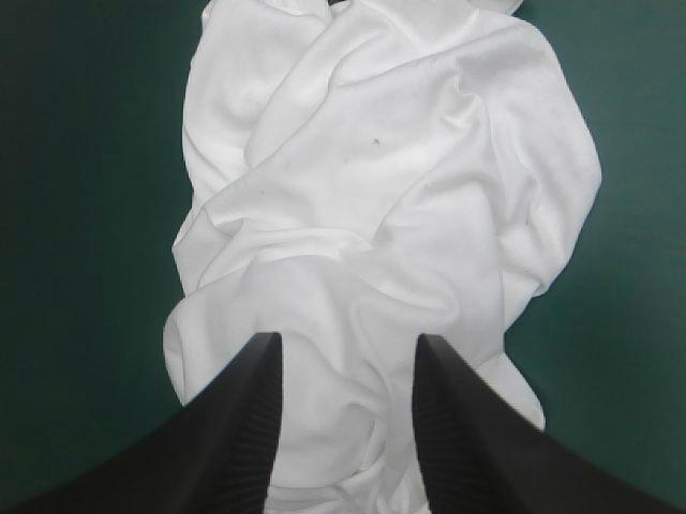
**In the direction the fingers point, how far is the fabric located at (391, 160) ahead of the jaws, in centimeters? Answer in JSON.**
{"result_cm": 14.7}

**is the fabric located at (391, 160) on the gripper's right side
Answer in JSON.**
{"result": true}

